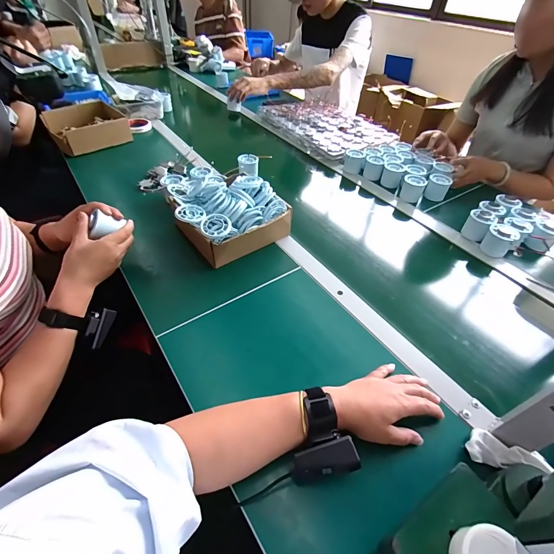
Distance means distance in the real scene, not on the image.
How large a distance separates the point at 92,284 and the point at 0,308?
0.13 meters

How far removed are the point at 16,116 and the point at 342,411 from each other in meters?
1.54

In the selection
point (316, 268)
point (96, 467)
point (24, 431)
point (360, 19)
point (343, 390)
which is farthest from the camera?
point (360, 19)

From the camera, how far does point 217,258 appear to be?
592 millimetres

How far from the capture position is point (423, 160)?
35.49 inches

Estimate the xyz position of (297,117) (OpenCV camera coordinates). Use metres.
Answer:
(0.076, -0.603, 1.162)

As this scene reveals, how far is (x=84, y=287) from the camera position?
0.51m

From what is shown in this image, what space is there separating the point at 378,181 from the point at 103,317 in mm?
787

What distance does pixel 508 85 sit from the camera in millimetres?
909

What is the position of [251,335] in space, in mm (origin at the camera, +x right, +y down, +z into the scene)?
(-45, 104, 542)

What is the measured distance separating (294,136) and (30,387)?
0.99 m

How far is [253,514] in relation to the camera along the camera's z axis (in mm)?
356

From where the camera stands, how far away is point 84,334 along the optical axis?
0.51 metres

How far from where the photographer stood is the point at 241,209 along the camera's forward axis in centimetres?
59.6

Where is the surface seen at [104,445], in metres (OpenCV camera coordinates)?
(-0.160, 0.156, 0.286)

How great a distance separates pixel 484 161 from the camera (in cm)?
88.0

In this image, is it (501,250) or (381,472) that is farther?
(501,250)

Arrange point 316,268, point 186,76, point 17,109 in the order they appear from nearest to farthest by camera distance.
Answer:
point 316,268
point 17,109
point 186,76

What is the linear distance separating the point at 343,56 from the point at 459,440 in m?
1.49

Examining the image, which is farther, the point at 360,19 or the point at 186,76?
the point at 186,76

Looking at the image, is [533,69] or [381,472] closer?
[381,472]

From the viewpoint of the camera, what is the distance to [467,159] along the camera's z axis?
2.892 feet

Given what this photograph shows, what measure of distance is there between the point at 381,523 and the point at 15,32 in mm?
2060
